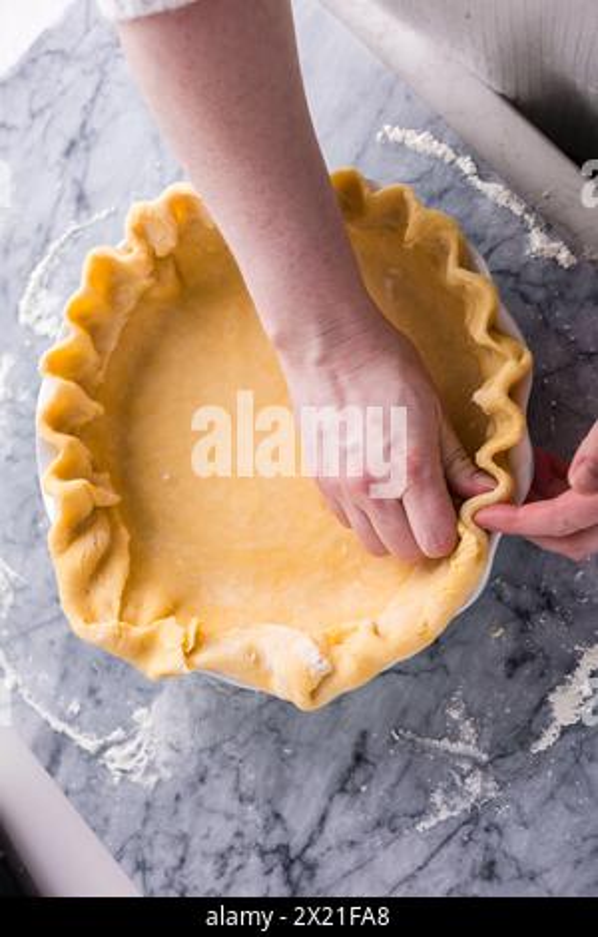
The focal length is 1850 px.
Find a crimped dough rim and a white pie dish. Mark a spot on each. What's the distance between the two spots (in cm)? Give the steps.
Crimped dough rim: pixel (98, 501), depth ≈ 93.5 cm
White pie dish: pixel (517, 455), depth ≈ 88.8 cm
Gap in the image plane ≈ 20.7 cm
Depth gap = 93.5 - 88.8 = 4.7 cm
Straight-line distance = sqrt(gap in the image plane^2 + depth gap^2) = sqrt(20.7^2 + 4.7^2) = 21.2 cm
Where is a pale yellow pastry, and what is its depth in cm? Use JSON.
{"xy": [256, 529], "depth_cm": 94.1}
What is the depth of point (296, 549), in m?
0.933
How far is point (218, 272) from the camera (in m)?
0.966
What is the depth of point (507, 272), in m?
0.972
